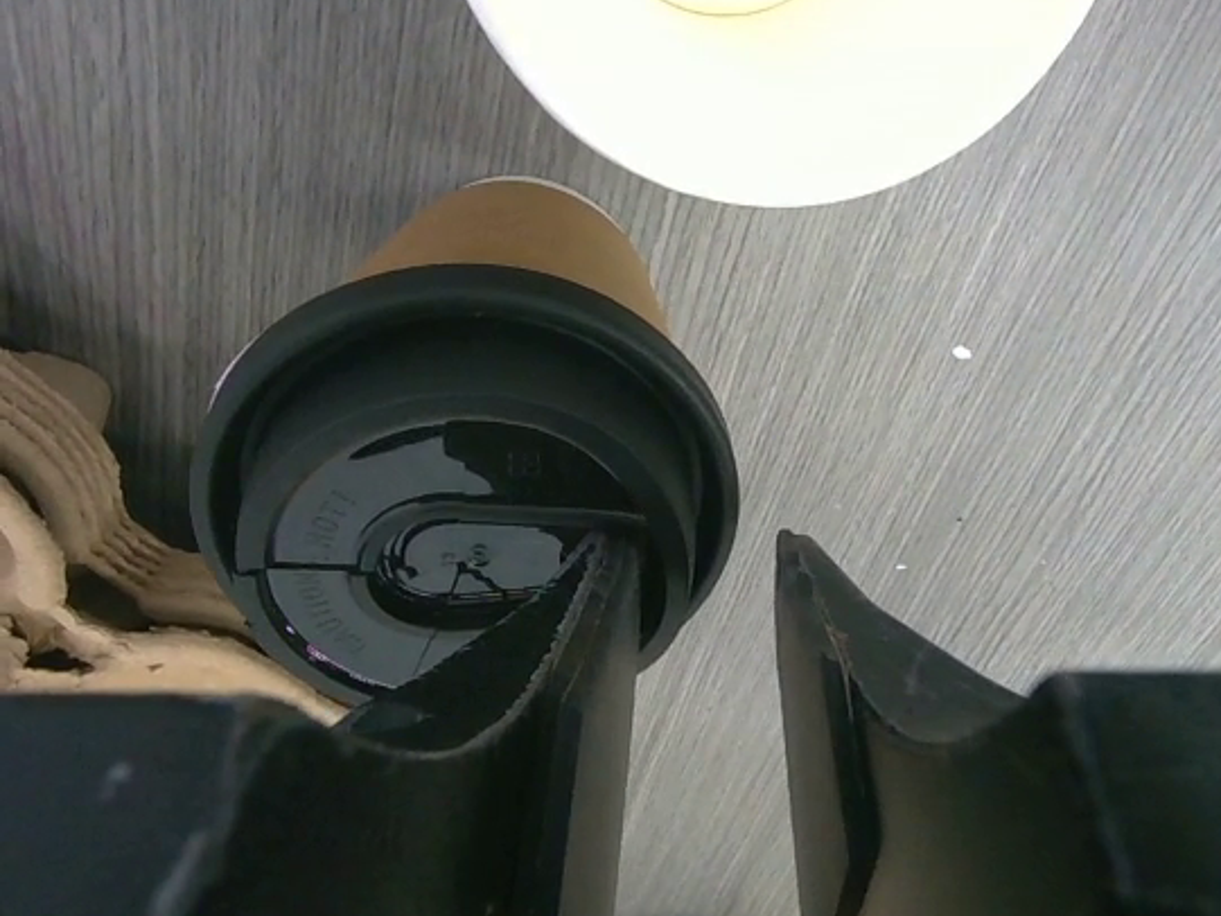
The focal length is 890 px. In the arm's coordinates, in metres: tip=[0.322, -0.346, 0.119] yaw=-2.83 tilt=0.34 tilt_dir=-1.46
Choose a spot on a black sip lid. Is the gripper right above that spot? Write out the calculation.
Black sip lid: pixel (463, 477)
Going straight down, the gripper lands at: (704, 539)
Error right in the picture ~ -0.036 m
Error up in the picture ~ 0.018 m
Picture right, in the arm's axes = (cos(yaw), sin(yaw)) = (cos(-2.83), sin(-2.83)) = (-0.952, -0.307)
Picture up, in the arm's axes = (-sin(yaw), cos(yaw)) = (0.307, -0.952)
Move = error right * picture right + error up * picture up = -0.036 * (-0.952, -0.307) + 0.018 * (0.307, -0.952) = (0.040, -0.006) m
Goal = tip + move = (0.322, -0.346) + (0.040, -0.006) = (0.362, -0.352) m
Distance to move = sqrt(0.040**2 + (-0.006)**2) = 0.040 m
Lined up (within 0.02 m)? 0.040 >= 0.02, so no
